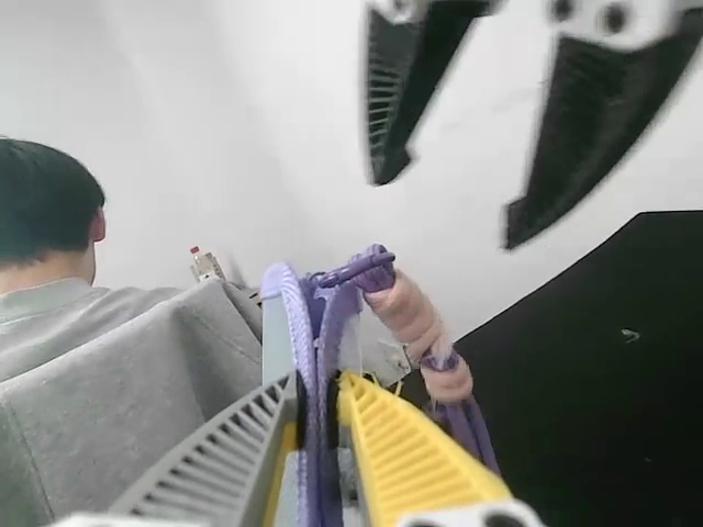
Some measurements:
What is the depth value of point (637, 460), in cm? Answer: About 32 centimetres.
Does the camera see point (229, 428) from a shorter distance than point (535, 501)? Return a boolean. Answer: True
Compare the depth of point (211, 447) and point (397, 65). Which is farther? Answer: Point (397, 65).
In the actual world, point (553, 469) is how far from point (211, 447), in cm? Answer: About 32 centimetres.
Which is nearer in depth, point (615, 126) or point (553, 469)? Answer: Point (615, 126).
